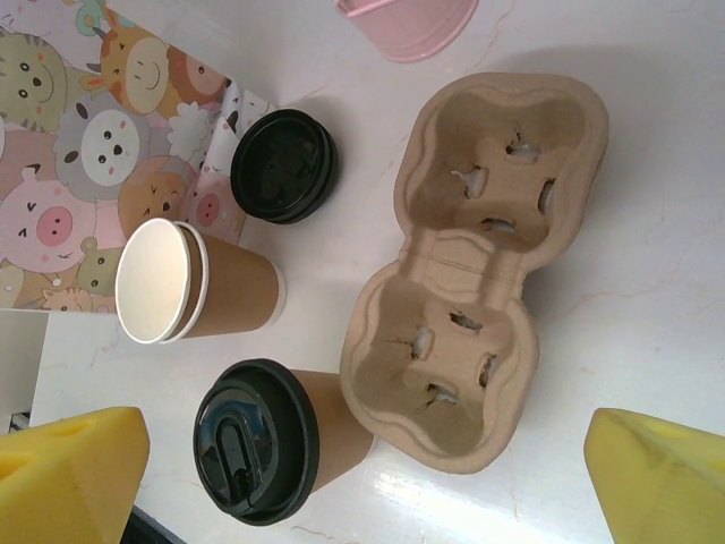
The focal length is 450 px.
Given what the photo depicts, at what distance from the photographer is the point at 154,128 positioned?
321 millimetres

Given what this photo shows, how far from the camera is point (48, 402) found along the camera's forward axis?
0.600m

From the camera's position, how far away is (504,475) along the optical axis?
257 millimetres

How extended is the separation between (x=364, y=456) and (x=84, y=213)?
0.817ft

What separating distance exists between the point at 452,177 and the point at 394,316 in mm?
92

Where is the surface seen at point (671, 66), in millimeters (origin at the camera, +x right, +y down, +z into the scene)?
(167, -110, 236)

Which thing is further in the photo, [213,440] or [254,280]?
[254,280]

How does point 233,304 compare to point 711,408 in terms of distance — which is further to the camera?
point 233,304

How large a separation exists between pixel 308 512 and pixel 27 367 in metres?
0.575

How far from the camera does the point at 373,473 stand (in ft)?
1.002

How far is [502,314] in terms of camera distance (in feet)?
0.762

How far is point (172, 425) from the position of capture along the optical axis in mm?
438

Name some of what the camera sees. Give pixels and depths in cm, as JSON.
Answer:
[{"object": "two-cup pulp carrier", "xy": [470, 272], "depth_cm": 23.2}, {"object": "open brown cup", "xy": [193, 283], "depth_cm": 28.7}, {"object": "loose black lid", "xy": [283, 167], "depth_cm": 36.5}, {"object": "bag", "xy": [91, 136], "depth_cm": 28.8}]

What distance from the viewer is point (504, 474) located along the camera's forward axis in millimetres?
257

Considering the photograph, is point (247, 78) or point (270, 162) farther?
point (247, 78)

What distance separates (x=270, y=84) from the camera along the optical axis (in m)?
0.422

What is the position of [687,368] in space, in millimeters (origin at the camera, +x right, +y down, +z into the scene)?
(160, 47, 215)

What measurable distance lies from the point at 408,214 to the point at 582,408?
0.143 m
